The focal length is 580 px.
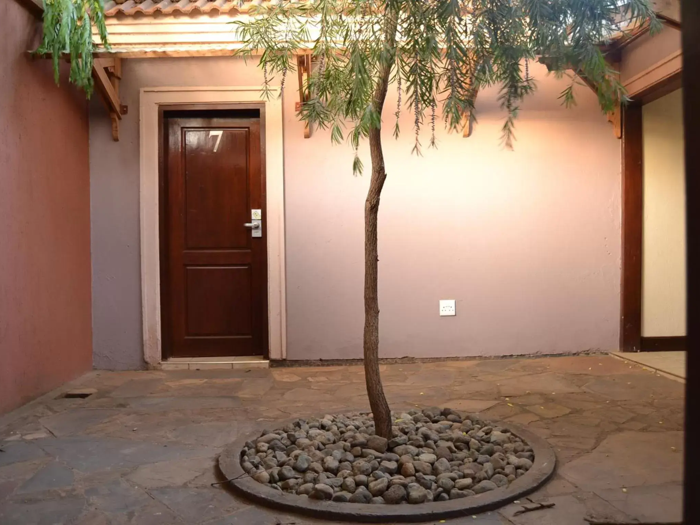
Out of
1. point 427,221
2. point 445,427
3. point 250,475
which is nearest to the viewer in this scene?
point 250,475

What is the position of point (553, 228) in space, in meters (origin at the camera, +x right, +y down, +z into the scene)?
(1.76, -0.30, 5.05)

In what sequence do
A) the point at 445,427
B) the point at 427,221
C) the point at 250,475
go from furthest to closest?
the point at 427,221, the point at 445,427, the point at 250,475

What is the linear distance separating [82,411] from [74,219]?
5.43 ft

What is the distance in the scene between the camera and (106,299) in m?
4.86

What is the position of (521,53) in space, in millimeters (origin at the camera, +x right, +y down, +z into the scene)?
(695, -848, 2363)

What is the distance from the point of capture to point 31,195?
3.94 metres

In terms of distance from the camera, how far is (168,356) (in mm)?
4965

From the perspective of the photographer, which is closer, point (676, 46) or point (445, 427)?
point (445, 427)

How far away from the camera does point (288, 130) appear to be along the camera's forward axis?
489cm

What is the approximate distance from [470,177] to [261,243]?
187 cm

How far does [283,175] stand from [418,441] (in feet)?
9.05

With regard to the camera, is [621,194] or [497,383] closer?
[497,383]

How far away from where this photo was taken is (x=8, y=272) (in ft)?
11.9

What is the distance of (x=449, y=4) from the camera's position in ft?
6.93

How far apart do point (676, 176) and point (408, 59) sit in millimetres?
3770

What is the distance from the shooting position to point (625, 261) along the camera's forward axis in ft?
16.6

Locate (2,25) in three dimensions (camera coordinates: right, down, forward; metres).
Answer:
(-2.17, -1.47, 3.61)

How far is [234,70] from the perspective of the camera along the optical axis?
191 inches

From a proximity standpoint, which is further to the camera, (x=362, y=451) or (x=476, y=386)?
(x=476, y=386)

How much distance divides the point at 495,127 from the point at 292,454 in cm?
345

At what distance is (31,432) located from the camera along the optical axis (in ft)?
10.5

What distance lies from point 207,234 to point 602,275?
11.3ft
